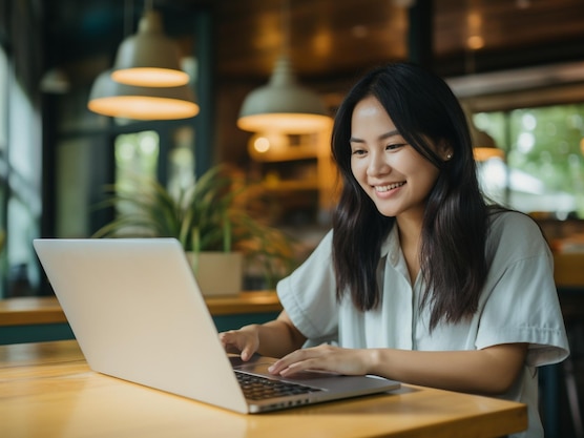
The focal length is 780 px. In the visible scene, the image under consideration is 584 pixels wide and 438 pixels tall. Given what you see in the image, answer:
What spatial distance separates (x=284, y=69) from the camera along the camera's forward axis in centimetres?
397

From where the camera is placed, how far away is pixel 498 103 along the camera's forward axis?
8881 millimetres

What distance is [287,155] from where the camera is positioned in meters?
10.3

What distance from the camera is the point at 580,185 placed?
8.56 metres

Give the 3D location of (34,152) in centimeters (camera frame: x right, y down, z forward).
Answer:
(-161, -41, 487)

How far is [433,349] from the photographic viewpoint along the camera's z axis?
1.48m

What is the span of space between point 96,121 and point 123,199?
3.05m

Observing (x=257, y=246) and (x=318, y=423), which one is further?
(x=257, y=246)

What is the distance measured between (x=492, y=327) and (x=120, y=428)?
740 mm

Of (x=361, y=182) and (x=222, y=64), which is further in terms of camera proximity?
(x=222, y=64)

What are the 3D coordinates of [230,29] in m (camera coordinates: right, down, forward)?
(-0.59, -1.81, 7.46)

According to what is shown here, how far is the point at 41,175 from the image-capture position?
194 inches

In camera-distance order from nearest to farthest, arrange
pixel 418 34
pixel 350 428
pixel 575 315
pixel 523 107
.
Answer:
pixel 350 428, pixel 575 315, pixel 418 34, pixel 523 107

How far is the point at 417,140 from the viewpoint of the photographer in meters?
1.45

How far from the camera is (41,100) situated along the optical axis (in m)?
5.06

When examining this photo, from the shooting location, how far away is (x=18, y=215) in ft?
15.4

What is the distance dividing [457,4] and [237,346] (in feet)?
18.6

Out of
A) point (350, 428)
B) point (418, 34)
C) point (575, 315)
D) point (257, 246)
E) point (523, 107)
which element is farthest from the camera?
point (523, 107)

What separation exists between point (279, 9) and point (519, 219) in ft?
18.3

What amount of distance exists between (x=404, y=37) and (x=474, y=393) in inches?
263

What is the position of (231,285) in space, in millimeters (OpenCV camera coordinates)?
(-216, 237, 2788)

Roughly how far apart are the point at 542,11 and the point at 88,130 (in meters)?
3.97

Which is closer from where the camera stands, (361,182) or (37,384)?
(37,384)
